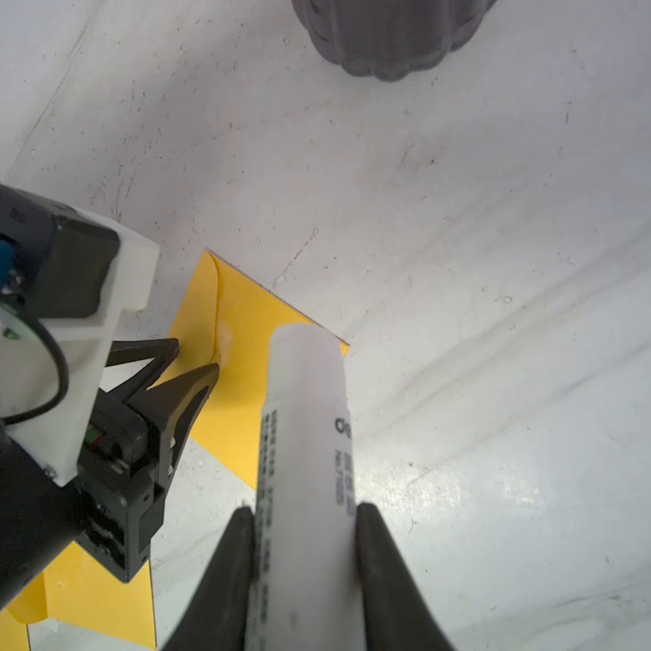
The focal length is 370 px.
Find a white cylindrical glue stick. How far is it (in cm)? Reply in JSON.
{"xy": [306, 591], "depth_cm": 6.8}
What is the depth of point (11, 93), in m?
0.28
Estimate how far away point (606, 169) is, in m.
0.17
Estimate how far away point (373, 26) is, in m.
0.16
